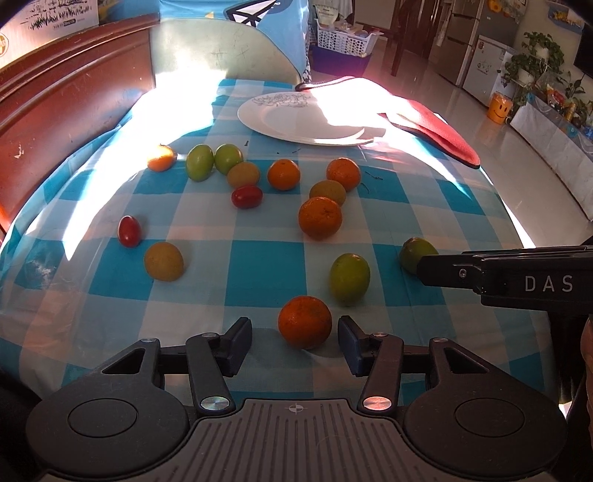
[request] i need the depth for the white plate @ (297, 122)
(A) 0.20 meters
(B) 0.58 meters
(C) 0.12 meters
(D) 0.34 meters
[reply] D
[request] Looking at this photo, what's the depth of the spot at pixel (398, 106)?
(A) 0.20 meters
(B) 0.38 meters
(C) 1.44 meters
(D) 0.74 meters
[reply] B
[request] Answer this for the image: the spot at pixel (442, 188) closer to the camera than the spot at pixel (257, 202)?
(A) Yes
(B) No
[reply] B
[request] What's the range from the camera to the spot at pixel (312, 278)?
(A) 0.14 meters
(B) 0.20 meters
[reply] B
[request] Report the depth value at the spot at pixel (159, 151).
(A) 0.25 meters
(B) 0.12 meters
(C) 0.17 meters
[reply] A
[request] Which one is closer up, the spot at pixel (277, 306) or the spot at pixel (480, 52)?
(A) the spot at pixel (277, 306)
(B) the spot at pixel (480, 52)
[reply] A
